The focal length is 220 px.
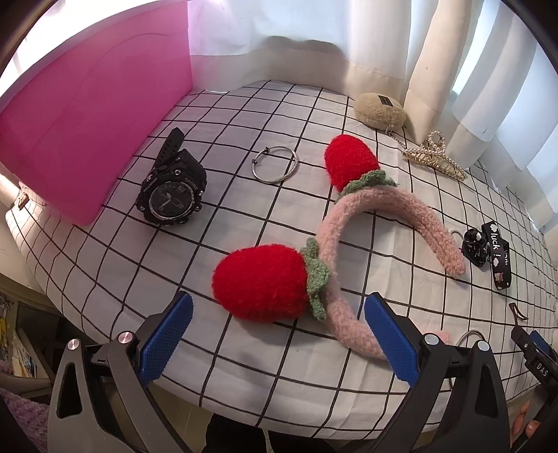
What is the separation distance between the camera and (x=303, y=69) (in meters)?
0.28

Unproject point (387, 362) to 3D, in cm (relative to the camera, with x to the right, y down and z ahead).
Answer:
(8.6, 10.2, 13.0)

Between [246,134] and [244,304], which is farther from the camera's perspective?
[246,134]

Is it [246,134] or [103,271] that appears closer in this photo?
[103,271]

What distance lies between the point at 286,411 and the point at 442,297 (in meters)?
0.17

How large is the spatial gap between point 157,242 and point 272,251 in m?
0.11

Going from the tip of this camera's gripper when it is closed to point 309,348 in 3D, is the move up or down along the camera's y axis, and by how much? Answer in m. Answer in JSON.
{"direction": "down", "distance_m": 0.048}

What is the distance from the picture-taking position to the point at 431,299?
0.501 ft

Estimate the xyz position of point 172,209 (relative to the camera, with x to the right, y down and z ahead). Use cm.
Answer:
(-8.8, -2.0, 16.0)

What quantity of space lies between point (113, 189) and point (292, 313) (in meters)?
0.24

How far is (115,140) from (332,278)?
0.26 meters

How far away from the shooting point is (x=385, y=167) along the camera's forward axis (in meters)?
0.22

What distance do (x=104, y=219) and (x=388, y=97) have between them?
0.39 m

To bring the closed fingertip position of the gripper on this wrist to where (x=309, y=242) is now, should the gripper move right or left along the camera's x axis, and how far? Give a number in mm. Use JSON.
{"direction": "right", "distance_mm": 20}

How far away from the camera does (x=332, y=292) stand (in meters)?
0.13

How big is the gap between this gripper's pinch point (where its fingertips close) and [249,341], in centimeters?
4.8

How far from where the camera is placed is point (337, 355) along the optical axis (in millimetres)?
135

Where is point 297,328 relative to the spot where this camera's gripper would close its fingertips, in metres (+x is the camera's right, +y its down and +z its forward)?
(0.013, 0.034, 0.013)

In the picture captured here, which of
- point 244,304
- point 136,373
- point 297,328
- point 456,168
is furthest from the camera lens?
point 456,168

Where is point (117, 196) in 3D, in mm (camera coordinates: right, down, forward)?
(-183, -42, 189)

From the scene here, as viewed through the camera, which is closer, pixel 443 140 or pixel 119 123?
pixel 119 123

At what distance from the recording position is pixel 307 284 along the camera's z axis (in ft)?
0.42

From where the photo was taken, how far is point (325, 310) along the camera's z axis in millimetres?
126

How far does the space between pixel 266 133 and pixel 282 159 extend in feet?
0.16

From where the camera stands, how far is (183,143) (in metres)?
0.23

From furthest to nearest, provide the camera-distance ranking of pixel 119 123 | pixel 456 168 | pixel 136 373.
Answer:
pixel 456 168
pixel 119 123
pixel 136 373

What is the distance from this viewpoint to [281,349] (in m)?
0.14
